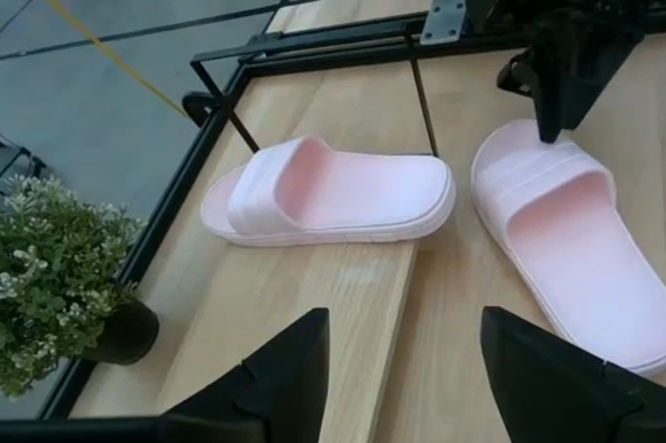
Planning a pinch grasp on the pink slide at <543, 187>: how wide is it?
The pink slide at <543, 187>: about 0.088 m.
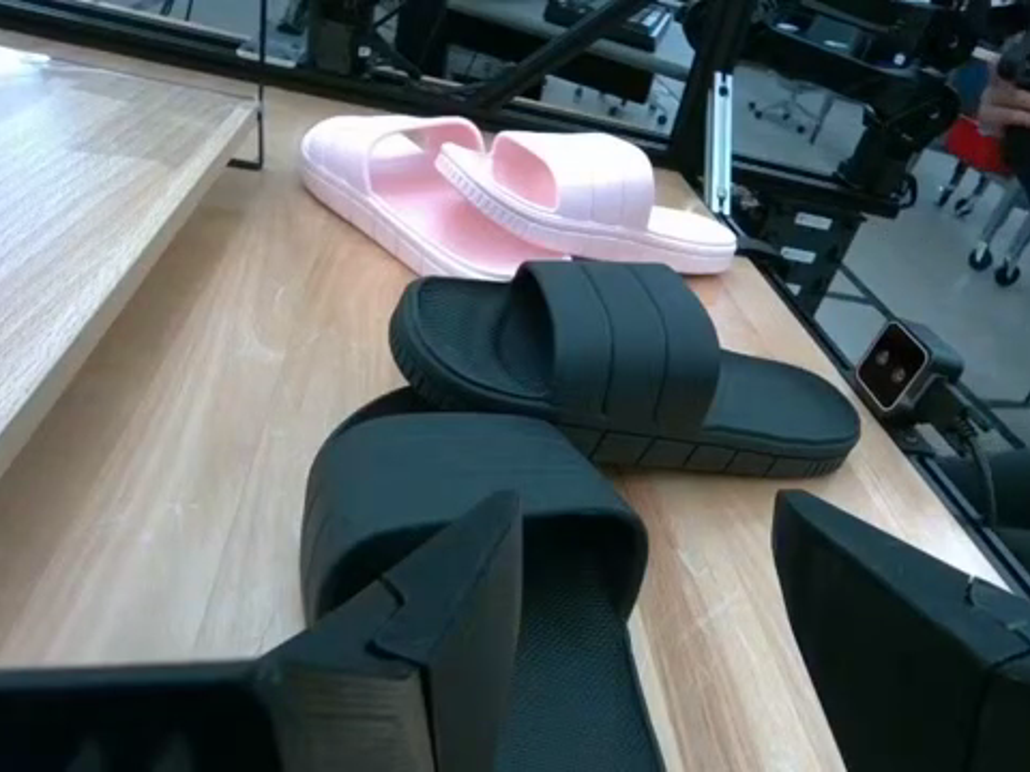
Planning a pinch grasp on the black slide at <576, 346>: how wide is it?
The black slide at <576, 346>: about 0.086 m.
